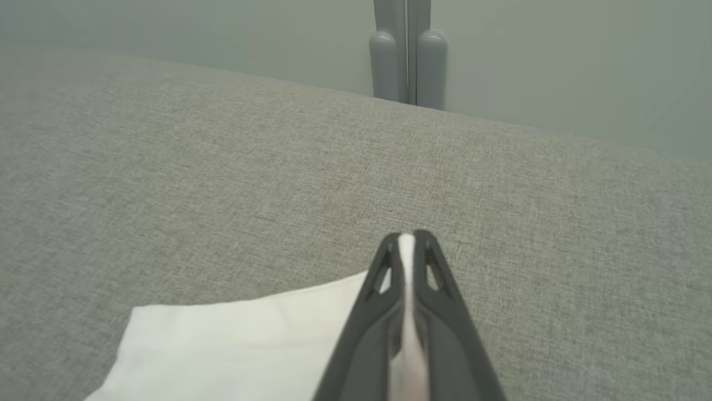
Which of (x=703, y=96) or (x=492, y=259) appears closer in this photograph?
(x=492, y=259)

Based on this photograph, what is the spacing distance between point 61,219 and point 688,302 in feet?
0.983

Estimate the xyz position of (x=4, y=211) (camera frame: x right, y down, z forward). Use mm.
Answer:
(-180, 6, 207)

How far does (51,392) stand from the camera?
14.7cm

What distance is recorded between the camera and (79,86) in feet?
0.947

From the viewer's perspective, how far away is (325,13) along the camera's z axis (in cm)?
51.9

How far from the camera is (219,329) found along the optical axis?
0.504 feet

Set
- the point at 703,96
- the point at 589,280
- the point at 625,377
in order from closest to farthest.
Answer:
the point at 625,377 → the point at 589,280 → the point at 703,96

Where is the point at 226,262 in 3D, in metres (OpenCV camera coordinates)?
(-0.058, 0.028, 0.178)

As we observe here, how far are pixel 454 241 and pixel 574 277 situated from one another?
0.056 m

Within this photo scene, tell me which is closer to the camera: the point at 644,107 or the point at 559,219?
the point at 559,219

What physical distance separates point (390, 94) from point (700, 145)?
0.430 metres

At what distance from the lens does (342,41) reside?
0.543m

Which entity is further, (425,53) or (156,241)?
(425,53)

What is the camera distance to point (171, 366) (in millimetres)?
146

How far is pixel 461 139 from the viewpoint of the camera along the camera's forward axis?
236 mm

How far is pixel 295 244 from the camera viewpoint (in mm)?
183

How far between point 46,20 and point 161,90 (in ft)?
2.029

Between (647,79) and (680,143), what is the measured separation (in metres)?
0.116

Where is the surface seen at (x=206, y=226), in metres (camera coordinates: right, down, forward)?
(-0.072, 0.013, 0.192)

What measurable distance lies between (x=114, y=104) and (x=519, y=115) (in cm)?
47.9

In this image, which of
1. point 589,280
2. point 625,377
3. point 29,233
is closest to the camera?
point 625,377

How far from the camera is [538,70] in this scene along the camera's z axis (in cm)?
47.6
